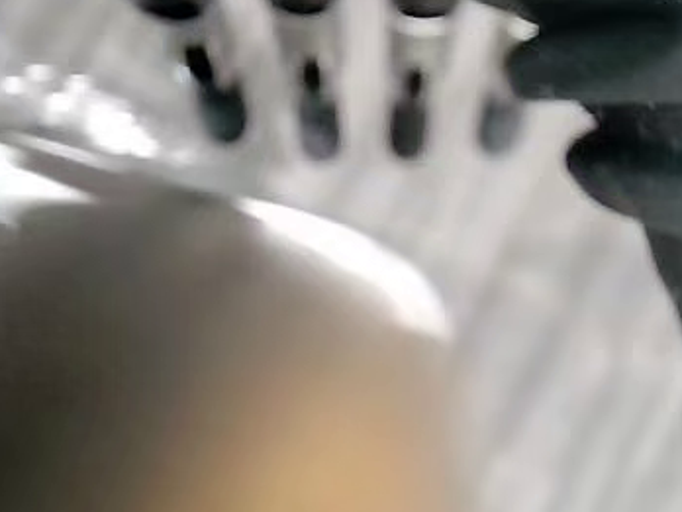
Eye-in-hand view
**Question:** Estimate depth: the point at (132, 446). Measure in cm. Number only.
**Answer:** 11.9

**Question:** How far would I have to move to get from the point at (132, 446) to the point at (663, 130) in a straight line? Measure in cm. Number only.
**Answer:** 10.8

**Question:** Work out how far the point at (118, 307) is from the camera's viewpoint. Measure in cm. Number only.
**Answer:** 14.9

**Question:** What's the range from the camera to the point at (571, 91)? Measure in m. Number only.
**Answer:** 0.068

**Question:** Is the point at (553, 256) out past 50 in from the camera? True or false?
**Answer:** False

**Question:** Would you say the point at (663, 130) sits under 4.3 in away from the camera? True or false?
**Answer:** True

